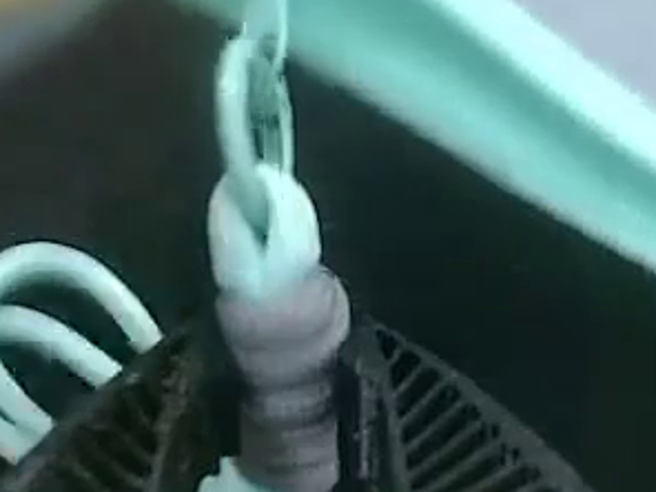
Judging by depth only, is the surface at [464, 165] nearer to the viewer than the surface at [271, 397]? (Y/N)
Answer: N
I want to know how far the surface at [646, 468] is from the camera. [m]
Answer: around 0.209 meters
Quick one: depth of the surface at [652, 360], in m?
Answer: around 0.218 meters
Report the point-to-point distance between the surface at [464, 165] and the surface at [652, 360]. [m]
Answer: around 0.060 meters
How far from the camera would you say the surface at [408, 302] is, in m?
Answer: around 0.214 meters
